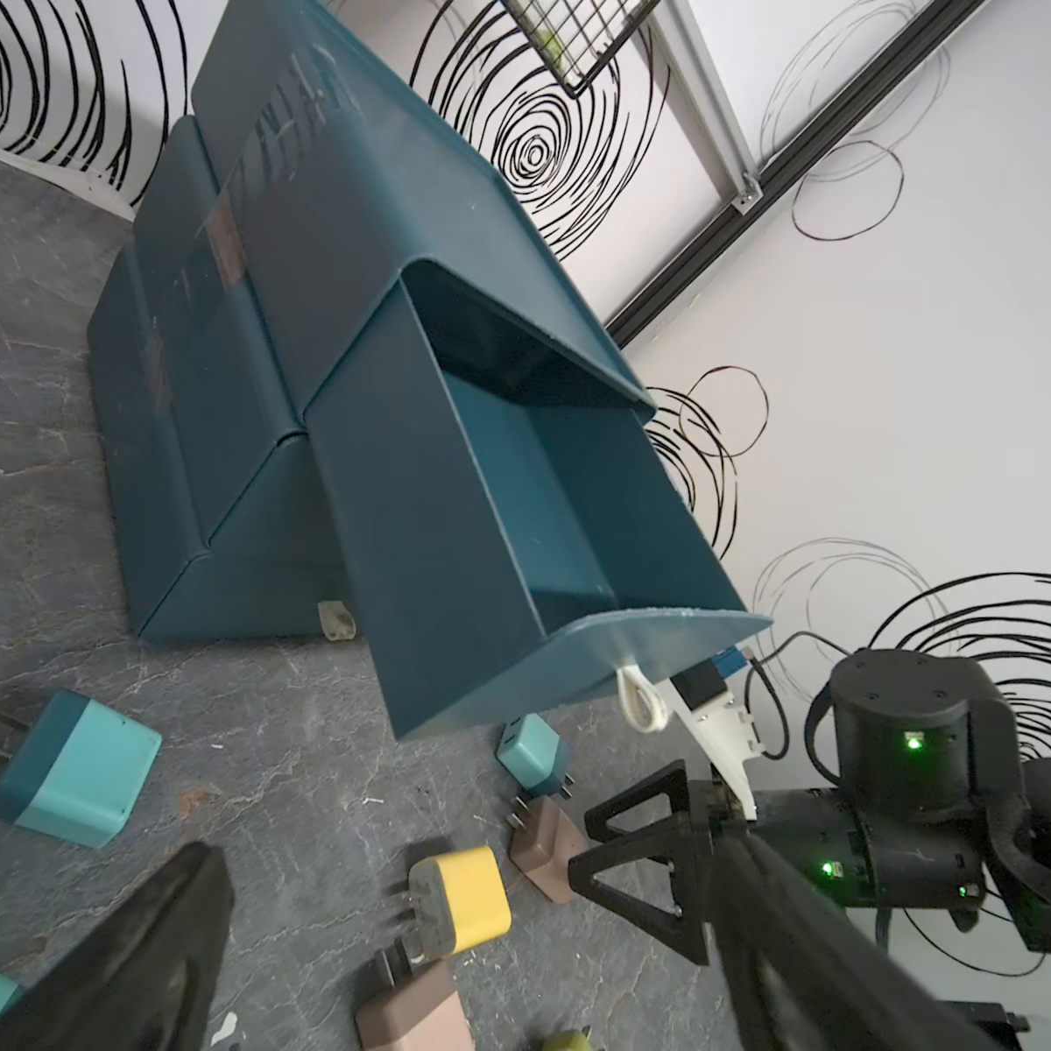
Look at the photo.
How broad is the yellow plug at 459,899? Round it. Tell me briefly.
About 5 centimetres.
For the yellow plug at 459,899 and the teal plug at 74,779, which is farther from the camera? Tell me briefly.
The yellow plug is farther.
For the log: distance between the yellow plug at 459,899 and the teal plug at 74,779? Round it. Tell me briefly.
They're about 19 centimetres apart.
